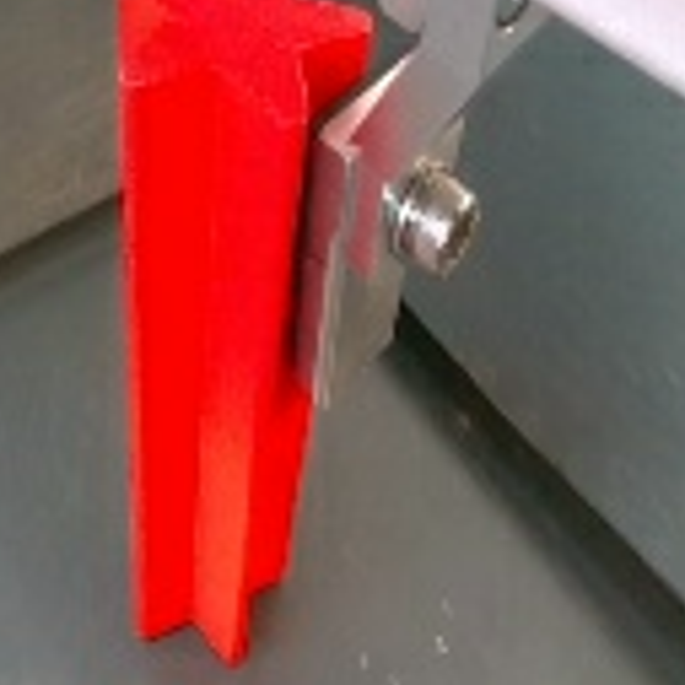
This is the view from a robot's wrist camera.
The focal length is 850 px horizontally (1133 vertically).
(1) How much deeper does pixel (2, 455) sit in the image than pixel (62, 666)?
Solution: 2.9 centimeters.
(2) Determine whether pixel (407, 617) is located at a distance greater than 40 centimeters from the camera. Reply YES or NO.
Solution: NO.
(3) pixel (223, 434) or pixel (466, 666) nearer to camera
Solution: Pixel (223, 434).
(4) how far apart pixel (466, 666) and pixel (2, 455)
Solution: 11.5 centimeters.
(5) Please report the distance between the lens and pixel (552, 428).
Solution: 20.4 centimeters.
